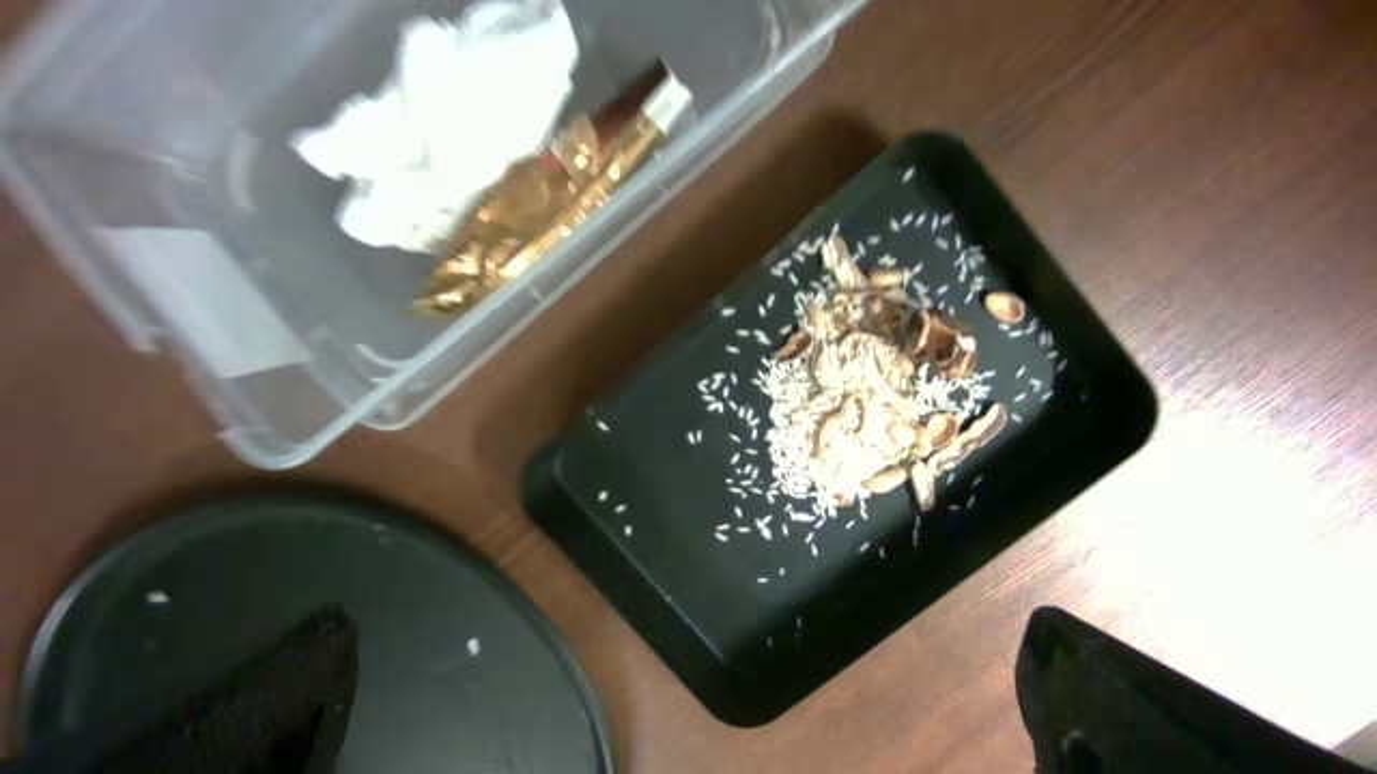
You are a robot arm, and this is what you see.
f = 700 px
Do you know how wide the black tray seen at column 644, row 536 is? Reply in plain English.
The black tray seen at column 644, row 536: about 19.0 centimetres.

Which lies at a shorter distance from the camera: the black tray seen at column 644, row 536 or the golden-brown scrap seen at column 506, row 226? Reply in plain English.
The golden-brown scrap is the nearer one.

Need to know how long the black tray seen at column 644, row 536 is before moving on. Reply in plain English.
I'd say 27.8 centimetres.

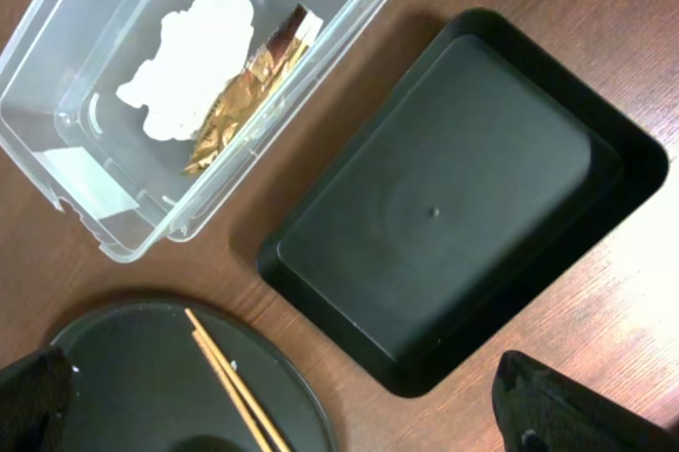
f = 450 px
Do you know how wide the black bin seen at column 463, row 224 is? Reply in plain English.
The black bin seen at column 463, row 224: about 19.8 centimetres.

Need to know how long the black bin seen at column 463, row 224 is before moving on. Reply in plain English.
I'd say 28.6 centimetres.

